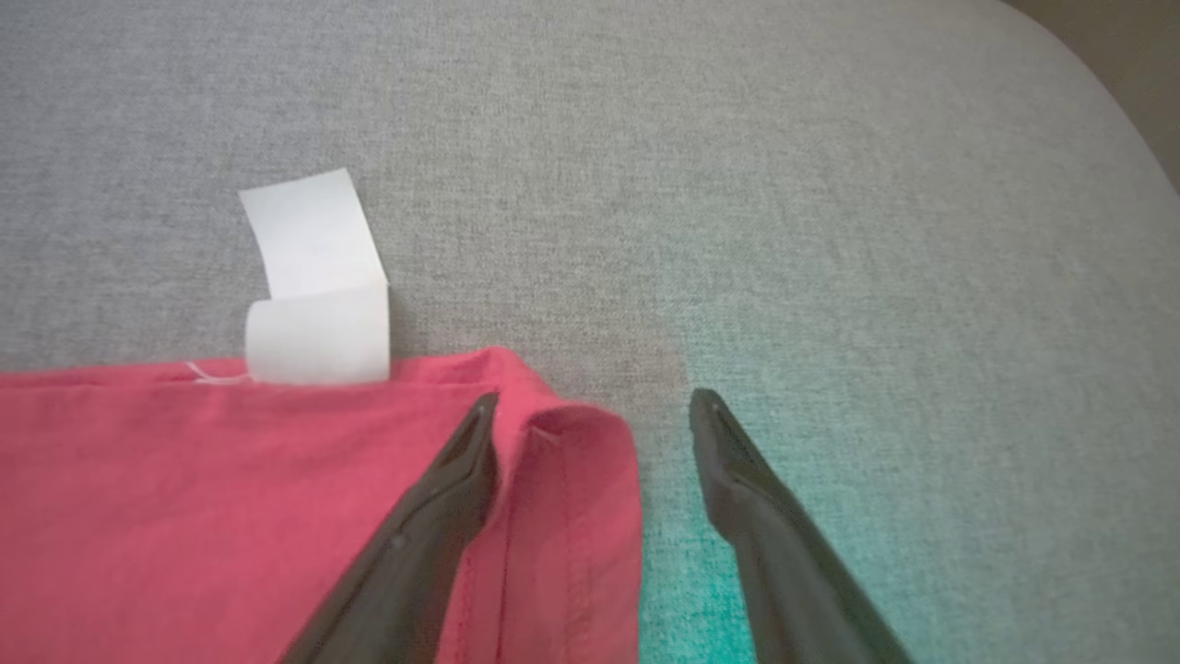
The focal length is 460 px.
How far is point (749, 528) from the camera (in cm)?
7.5
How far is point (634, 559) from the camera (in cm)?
9.6
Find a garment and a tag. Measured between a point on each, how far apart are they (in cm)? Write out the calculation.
Garment: at (185, 480), depth ≈ 8.7 cm
Tag: at (318, 304), depth ≈ 10.0 cm
Difference across the image ≈ 4.1 cm
Depth difference = 10.0 - 8.7 = 1.3 cm
Straight-line distance = √(difference across the image² + depth difference²) = √(4.1² + 1.3²) = 4.3 cm
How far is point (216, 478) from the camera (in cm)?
8.9
